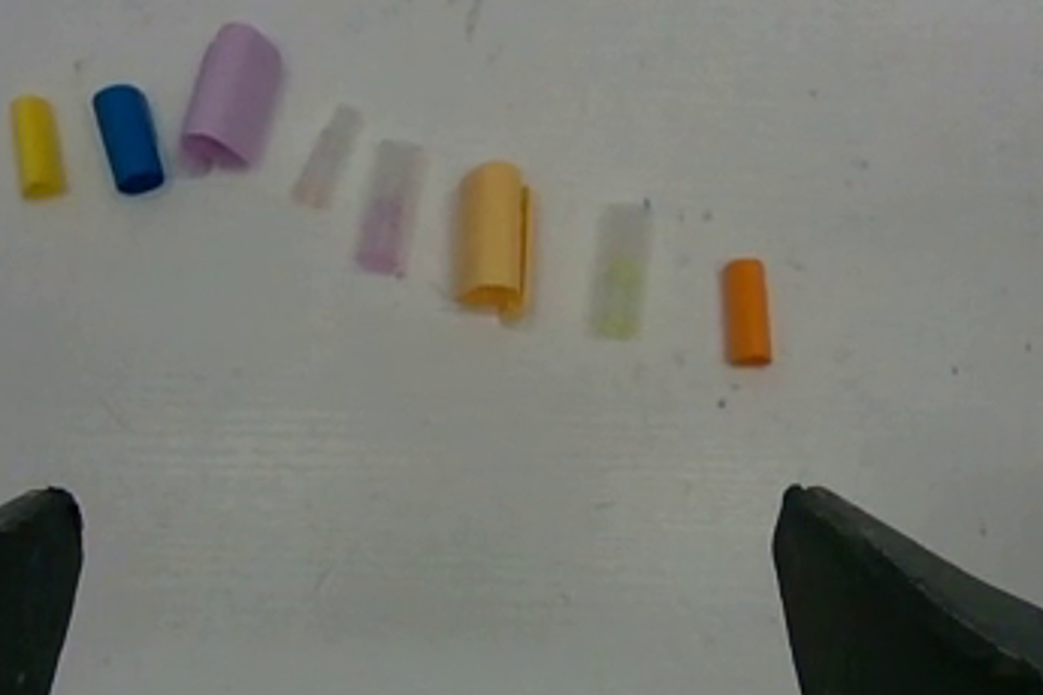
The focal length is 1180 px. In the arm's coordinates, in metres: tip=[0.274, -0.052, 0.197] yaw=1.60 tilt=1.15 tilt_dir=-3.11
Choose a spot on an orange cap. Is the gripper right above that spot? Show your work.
Orange cap: pixel (748, 315)
Where the gripper would land: (476, 608)
Offset right in the picture ≈ 0.078 m
Offset up in the picture ≈ 0.082 m
Picture right, in the arm's axes = (cos(yaw), sin(yaw)) = (cos(1.60), sin(1.60)) = (-0.029, 1.000)
Picture up, in the arm's axes = (-sin(yaw), cos(yaw)) = (-1.000, -0.029)
Move = offset right * picture right + offset up * picture up = 0.078 * (-0.029, 1.000) + 0.082 * (-1.000, -0.029) = (-0.084, 0.076) m
Goal = tip + move = (0.274, -0.052) + (-0.084, 0.076) = (0.190, 0.024) m
Distance to move = sqrt((-0.084)^2 + 0.076^2) = 0.113 m
Lined up (within 0.02 m)? 0.113 >= 0.02, so no
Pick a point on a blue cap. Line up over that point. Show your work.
Blue cap: pixel (122, 113)
Where the gripper would land: (476, 608)
Offset right in the picture ≈ -0.107 m
Offset up in the picture ≈ 0.143 m
Picture right, in the arm's axes = (cos(yaw), sin(yaw)) = (cos(1.60), sin(1.60)) = (-0.029, 1.000)
Picture up, in the arm's axes = (-sin(yaw), cos(yaw)) = (-1.000, -0.029)
Move = offset right * picture right + offset up * picture up = -0.107 * (-0.029, 1.000) + 0.143 * (-1.000, -0.029) = (-0.140, -0.111) m
Goal = tip + move = (0.274, -0.052) + (-0.140, -0.111) = (0.134, -0.163) m
Distance to move = sqrt((-0.140)^2 + (-0.111)^2) = 0.179 m
Already lined up (within 0.02 m)? 0.179 >= 0.02, so no
